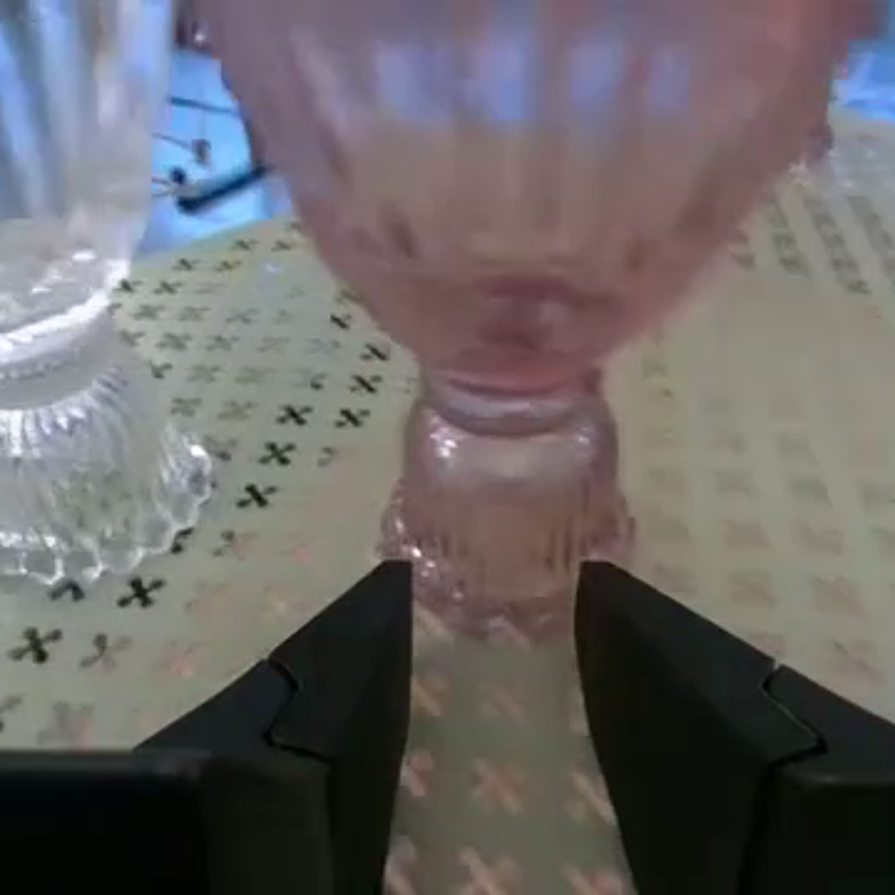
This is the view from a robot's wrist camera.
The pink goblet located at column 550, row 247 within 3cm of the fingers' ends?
no
